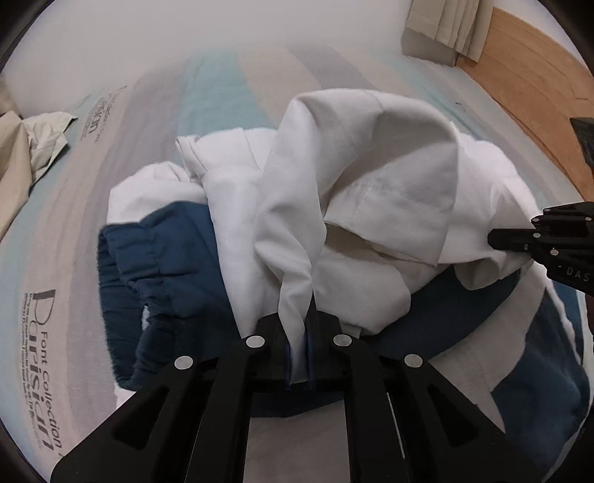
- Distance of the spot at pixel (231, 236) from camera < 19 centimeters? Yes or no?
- Yes.
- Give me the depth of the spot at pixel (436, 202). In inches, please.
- 4.4 inches.
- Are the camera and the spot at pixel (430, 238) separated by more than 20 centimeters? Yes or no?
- No.
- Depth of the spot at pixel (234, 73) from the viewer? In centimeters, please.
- 40.7 centimeters.
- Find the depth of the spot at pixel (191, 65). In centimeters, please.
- 44.1 centimeters.
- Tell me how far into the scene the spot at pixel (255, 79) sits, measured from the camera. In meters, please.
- 0.386 meters.
